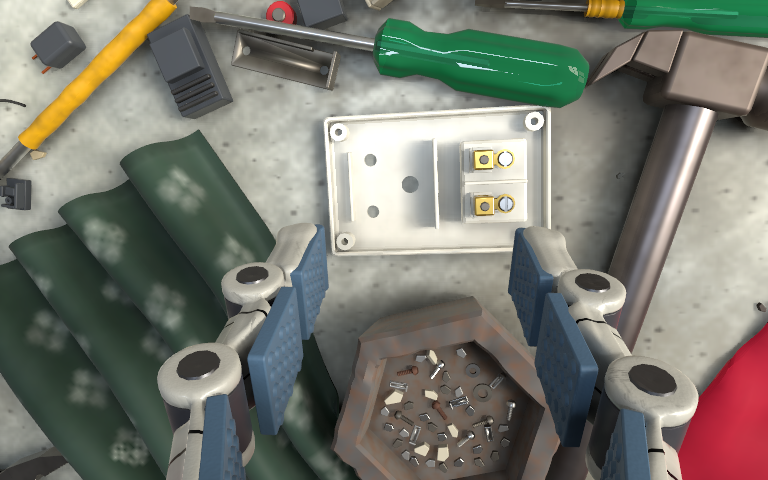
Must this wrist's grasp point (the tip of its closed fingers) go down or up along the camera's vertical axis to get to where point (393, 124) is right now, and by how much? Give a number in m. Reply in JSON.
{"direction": "up", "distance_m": 0.066}

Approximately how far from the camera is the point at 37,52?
234 millimetres

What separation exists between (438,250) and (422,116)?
61mm

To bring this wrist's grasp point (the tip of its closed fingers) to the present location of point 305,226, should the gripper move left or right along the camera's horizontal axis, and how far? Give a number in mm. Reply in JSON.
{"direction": "left", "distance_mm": 32}

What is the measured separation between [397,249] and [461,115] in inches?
2.65

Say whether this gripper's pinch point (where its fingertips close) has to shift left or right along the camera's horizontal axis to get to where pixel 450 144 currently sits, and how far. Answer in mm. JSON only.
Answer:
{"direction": "right", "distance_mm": 21}

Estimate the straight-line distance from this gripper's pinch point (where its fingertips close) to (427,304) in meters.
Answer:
0.105

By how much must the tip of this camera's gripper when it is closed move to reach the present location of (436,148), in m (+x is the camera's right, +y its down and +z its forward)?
(0.013, -0.052, 0.077)

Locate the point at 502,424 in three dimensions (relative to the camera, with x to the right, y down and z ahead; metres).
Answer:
(0.051, 0.079, 0.215)

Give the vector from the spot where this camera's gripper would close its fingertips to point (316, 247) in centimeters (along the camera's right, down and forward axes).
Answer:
(-2.9, -1.1, 0.3)

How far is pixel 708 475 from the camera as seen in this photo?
225 mm

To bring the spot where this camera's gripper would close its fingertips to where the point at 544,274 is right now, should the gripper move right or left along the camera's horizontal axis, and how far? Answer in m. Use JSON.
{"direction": "right", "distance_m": 0.030}

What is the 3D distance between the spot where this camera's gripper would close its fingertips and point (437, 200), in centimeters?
8.7

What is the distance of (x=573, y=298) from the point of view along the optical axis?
114 mm

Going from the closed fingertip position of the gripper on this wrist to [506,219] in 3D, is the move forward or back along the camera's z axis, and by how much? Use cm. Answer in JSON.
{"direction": "forward", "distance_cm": 7.8}

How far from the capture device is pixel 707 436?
0.739ft

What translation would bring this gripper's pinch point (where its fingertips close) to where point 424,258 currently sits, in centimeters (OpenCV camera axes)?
(1.0, -0.4, 9.9)

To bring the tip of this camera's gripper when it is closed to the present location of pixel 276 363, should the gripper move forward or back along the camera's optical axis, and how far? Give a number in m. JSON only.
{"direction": "back", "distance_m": 0.033}

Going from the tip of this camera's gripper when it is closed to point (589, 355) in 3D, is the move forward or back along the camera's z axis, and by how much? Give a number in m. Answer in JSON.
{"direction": "back", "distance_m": 0.042}

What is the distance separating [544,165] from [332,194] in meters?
0.096
